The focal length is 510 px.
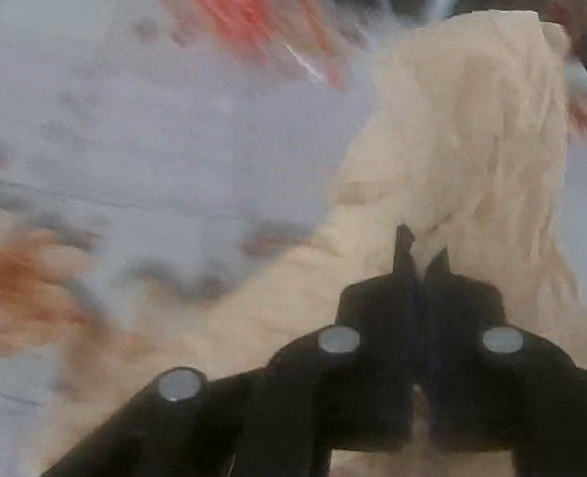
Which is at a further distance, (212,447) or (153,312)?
(153,312)

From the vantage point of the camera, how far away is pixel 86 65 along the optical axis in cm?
31.1

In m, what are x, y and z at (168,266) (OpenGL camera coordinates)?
(-0.062, -0.016, -0.246)

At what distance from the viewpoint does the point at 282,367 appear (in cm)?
8.2

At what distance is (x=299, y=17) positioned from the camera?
381 millimetres

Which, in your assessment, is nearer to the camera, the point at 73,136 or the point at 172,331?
the point at 172,331

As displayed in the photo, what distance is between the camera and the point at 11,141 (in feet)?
0.87

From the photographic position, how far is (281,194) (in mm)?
291

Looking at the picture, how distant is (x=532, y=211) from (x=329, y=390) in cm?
6.9

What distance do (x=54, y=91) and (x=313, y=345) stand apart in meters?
0.28

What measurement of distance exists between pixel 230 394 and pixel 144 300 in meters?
0.16

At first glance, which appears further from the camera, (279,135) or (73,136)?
(279,135)

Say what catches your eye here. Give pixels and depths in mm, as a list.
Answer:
- flowered tablecloth (3, 169): 254 mm
- tan paper bag (486, 153): 114 mm

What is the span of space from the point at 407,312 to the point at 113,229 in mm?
194

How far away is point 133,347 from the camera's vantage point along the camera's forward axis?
217mm

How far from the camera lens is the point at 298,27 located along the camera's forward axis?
0.38 meters

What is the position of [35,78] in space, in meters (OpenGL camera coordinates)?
(-0.176, 0.091, -0.295)

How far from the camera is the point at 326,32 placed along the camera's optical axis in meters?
0.39
